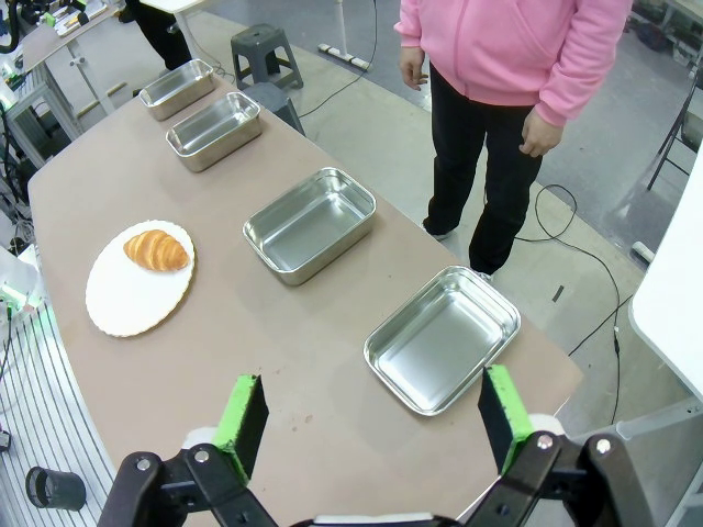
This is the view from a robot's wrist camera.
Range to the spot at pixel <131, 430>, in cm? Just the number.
48.5
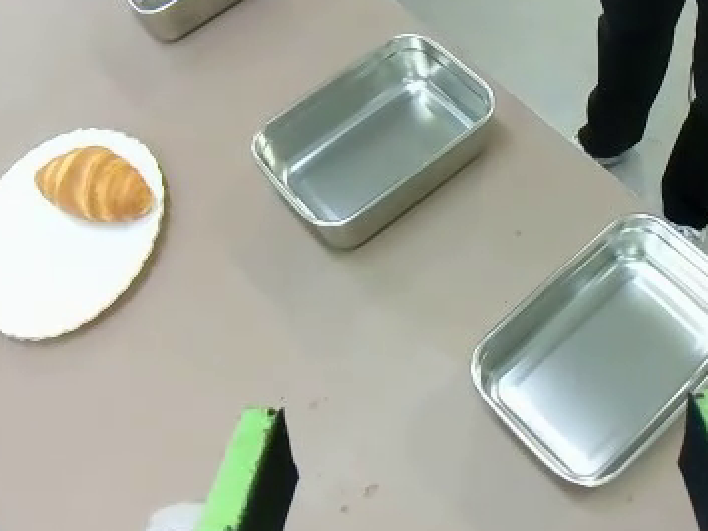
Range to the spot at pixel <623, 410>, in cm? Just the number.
48.3
